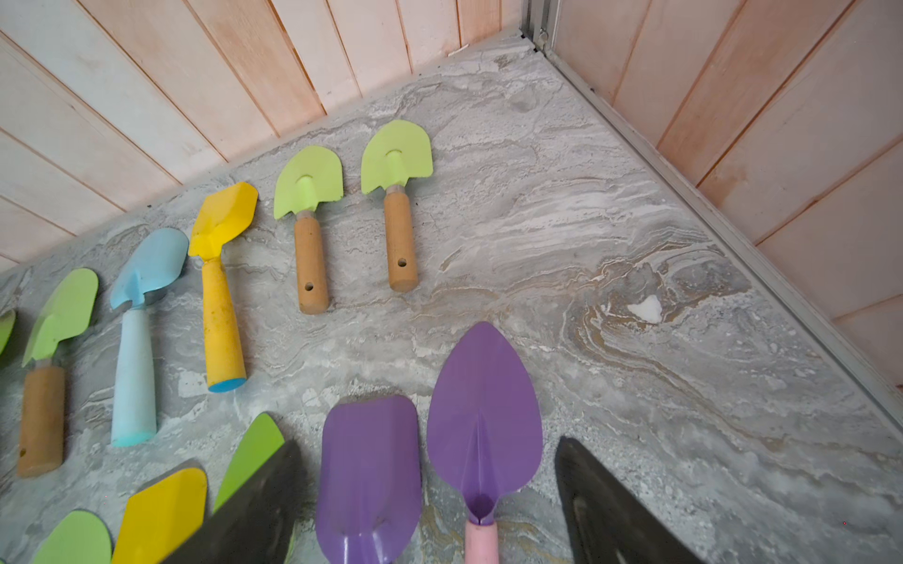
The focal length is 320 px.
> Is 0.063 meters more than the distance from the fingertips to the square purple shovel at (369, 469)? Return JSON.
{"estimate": false}
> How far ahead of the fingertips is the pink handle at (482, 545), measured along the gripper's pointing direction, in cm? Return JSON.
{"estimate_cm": 3.3}
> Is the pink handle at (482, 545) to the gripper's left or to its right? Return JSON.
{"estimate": "right"}
